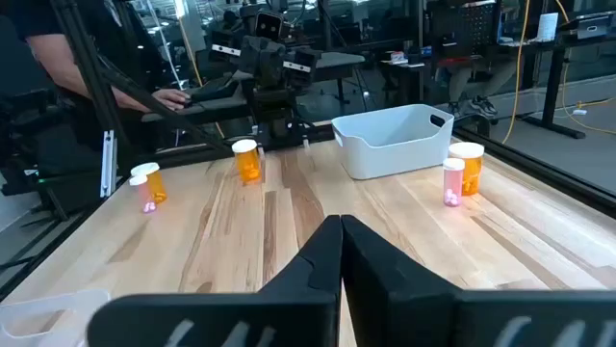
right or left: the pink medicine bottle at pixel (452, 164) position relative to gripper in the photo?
right
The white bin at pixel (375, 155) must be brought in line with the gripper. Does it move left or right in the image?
left
